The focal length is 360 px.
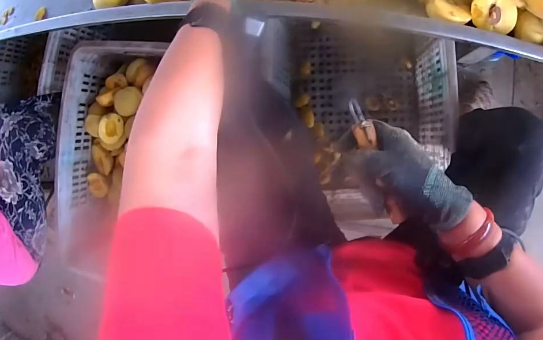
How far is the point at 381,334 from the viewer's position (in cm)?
25.9

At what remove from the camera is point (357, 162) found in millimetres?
355

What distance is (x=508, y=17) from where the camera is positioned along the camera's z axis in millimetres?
387

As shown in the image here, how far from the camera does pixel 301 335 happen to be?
22.7 cm

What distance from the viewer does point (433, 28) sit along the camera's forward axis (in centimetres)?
40.8

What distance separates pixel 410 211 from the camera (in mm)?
354

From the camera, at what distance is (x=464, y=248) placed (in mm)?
331

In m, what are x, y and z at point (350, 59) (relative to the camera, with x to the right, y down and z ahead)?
(0.192, -0.285, 0.863)

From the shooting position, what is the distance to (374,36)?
2.761ft

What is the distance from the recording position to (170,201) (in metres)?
0.272
